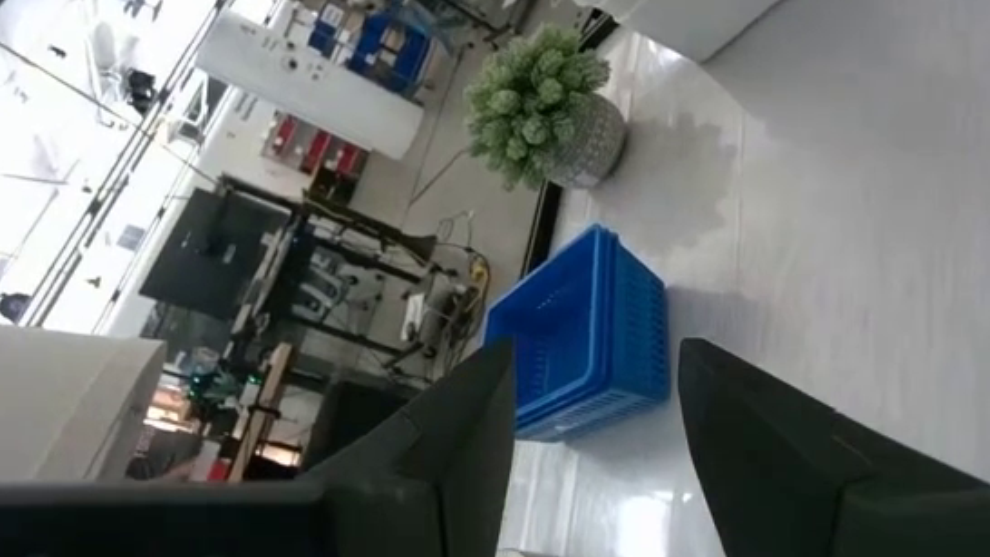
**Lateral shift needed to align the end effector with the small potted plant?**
Measured left/right from the fingertips, the small potted plant sits 1.1 cm left.

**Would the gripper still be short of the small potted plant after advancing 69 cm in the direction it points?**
no

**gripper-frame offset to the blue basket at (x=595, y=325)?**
The TCP reaches the blue basket at (x=595, y=325) after a tool-frame translation of 1.8 cm right, 9.8 cm down and 21.3 cm forward.

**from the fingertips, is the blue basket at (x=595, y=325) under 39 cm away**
yes

